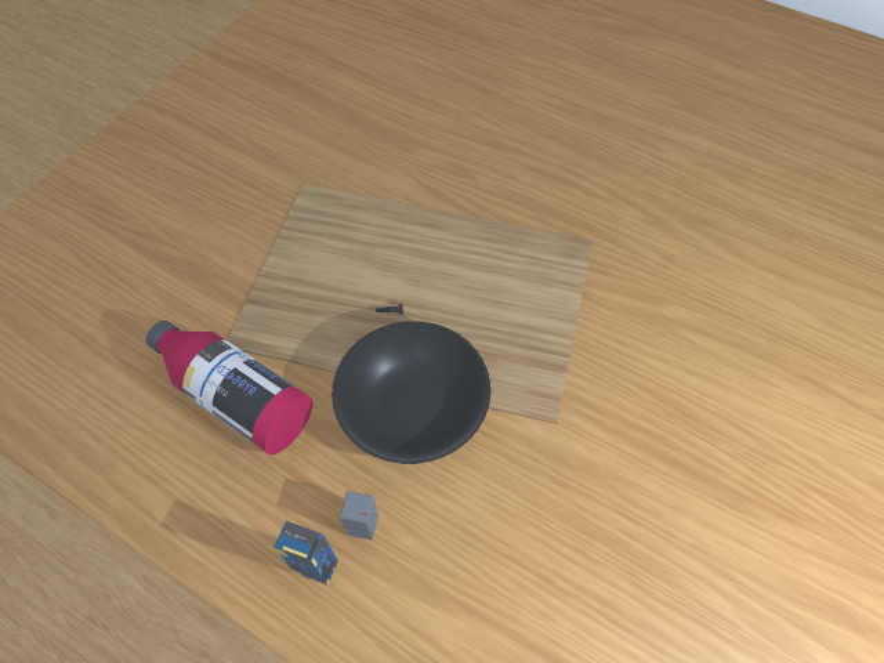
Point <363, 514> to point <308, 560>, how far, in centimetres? 6.3
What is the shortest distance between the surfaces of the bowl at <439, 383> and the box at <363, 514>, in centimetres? 3.3
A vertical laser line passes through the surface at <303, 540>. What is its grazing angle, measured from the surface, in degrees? 90
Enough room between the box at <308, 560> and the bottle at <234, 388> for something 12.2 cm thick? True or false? False.
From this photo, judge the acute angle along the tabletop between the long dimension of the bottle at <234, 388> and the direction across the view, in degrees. 35
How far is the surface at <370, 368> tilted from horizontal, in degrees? 48
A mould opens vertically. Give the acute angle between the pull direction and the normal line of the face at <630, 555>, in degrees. 0
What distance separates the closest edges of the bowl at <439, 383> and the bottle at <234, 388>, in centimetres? 2.2
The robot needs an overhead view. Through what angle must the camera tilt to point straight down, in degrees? 31
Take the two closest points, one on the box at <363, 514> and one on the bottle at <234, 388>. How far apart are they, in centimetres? 8.7
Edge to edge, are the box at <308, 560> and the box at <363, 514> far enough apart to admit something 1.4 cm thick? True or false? True.
